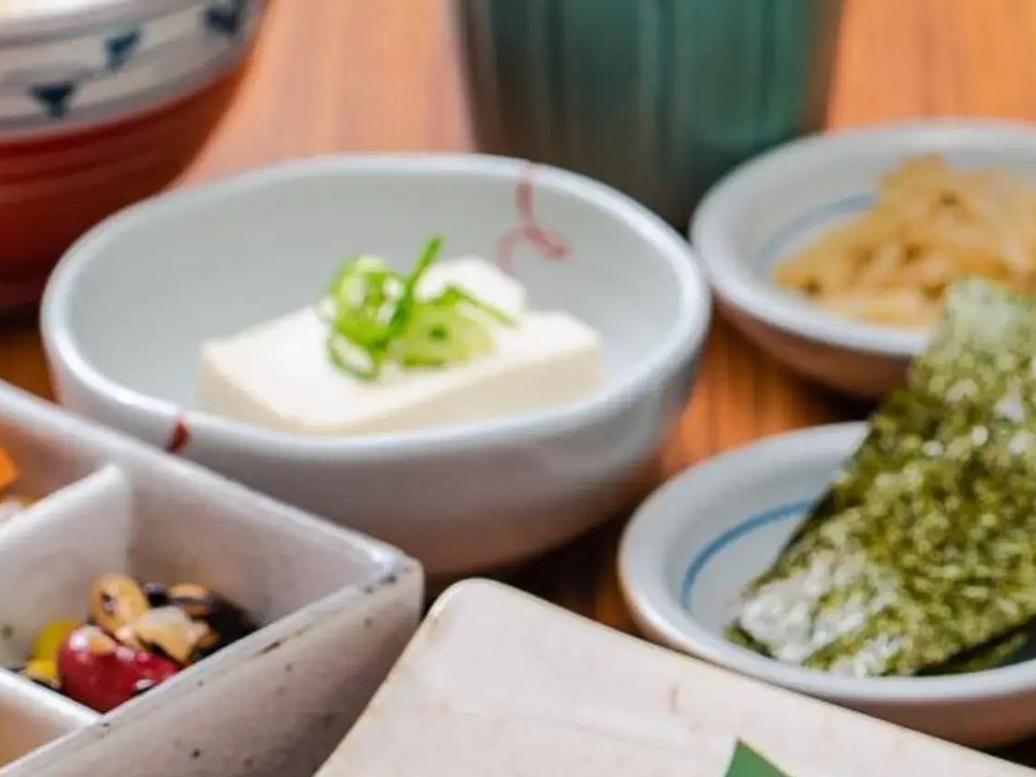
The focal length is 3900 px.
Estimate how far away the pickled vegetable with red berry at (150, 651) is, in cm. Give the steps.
Opposite edges: (22, 668), (255, 621)
Real size ≈ 3.5 cm
Apparent size = sqrt((255 - 22)^2 + (668 - 621)^2) = 238 px
Distance from the camera = focal length * real size / apparent size = 3900 * 3.5 / 238 = 57.4 cm
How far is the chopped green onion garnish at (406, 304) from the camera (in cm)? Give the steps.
Opposite edges: (331, 360), (510, 314)
Real size ≈ 3.0 cm
Apparent size = sqrt((510 - 331)^2 + (360 - 314)^2) = 185 px
Distance from the camera = focal length * real size / apparent size = 3900 * 3.0 / 185 = 63.2 cm
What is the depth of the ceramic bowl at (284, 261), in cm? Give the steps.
Opposite edges: (40, 340), (706, 340)
Real size ≈ 11.4 cm
Apparent size = 706 - 40 = 666 px
Distance from the camera = focal length * real size / apparent size = 3900 * 11.4 / 666 = 66.8 cm
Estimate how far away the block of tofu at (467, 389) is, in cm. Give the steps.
Opposite edges: (195, 391), (599, 336)
Real size ≈ 6.5 cm
Apparent size = sqrt((599 - 195)^2 + (391 - 336)^2) = 408 px
Distance from the camera = focal length * real size / apparent size = 3900 * 6.5 / 408 = 62.1 cm
